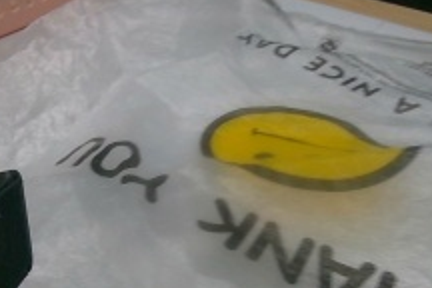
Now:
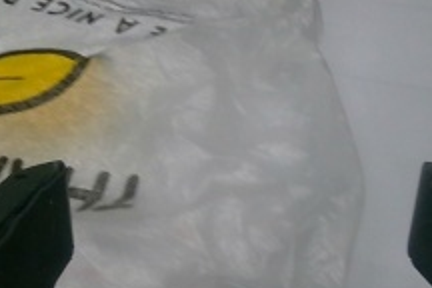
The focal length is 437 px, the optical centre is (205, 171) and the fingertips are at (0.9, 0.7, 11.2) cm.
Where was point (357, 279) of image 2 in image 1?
out of view
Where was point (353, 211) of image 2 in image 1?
out of view
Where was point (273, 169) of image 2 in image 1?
out of view
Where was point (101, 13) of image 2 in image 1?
[377, 86]
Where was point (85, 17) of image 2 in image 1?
[359, 87]
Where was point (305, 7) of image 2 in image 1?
out of view
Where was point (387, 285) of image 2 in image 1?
out of view
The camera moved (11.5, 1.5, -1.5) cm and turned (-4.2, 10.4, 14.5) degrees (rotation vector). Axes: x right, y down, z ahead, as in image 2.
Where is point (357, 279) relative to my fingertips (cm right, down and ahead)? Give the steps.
Same point in image 1: out of view, so can't triangulate
Depth by eye ≈ 17.3 cm
Right of the camera = (x − centre x) × depth / focal length = (357 − 205) × 17.3 / 437 = 6.0 cm
Down from the camera = (y − centre y) × depth / focal length = (279 − 171) × 17.3 / 437 = 4.3 cm
From the fingertips = (right, down, depth) − fingertips = (6.0, 4.3, 17.3) − (0.9, 0.7, 11.2) = (5.1, 3.6, 6.1) cm
Would closing now pinch that exact spot? no
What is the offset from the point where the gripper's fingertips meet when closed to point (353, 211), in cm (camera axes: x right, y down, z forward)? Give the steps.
Same point in image 1: out of view, so can't triangulate
Depth by eye ≈ 19.0 cm
Right of the camera = (x − centre x) × depth / focal length = (353 − 205) × 19.0 / 437 = 6.4 cm
Down from the camera = (y − centre y) × depth / focal length = (211 − 171) × 19.0 / 437 = 1.7 cm
From the fingertips = (right, down, depth) − fingertips = (6.4, 1.7, 19.0) − (0.9, 0.7, 11.2) = (5.5, 1.0, 7.8) cm
Would closing now pinch that exact spot? no
